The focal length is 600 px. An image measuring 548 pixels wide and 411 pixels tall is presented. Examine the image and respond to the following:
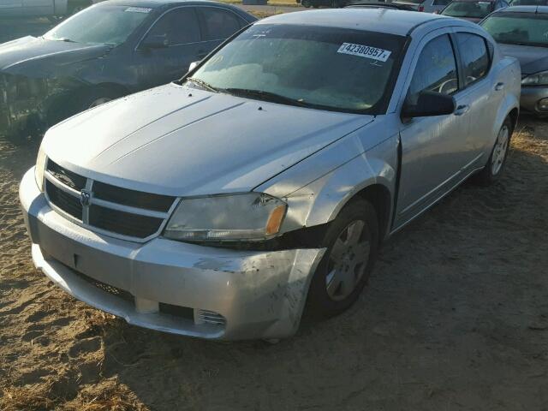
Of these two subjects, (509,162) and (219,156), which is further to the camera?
(509,162)

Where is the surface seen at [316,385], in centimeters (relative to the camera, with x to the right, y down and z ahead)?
(20, 86, 286)

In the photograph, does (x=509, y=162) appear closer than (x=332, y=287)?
No

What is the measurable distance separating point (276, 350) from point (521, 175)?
4013mm

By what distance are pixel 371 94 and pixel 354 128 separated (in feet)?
1.46

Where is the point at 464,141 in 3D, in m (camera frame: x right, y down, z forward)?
(1.45, -0.48, 4.54)

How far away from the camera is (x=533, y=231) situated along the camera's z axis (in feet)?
15.4

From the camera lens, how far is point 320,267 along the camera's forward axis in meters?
2.99

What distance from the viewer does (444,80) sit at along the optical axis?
4297 millimetres

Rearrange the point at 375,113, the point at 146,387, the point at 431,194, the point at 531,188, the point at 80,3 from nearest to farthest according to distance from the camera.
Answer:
1. the point at 146,387
2. the point at 375,113
3. the point at 431,194
4. the point at 531,188
5. the point at 80,3

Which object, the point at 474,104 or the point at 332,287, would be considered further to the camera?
the point at 474,104

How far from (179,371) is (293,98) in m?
1.79

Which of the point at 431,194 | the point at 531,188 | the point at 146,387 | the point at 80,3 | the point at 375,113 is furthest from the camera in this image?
the point at 80,3

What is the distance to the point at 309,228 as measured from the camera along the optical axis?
2.85 m

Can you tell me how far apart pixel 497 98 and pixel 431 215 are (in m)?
1.18

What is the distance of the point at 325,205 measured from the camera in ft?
9.57

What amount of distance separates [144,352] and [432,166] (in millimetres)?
2257

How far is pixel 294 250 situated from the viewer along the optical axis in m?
2.79

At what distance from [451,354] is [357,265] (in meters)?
0.70

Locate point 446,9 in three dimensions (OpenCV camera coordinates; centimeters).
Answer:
(395, -448, 1371)

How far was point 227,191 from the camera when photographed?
2.72m

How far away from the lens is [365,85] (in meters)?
3.75

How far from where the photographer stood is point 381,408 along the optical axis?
8.93ft
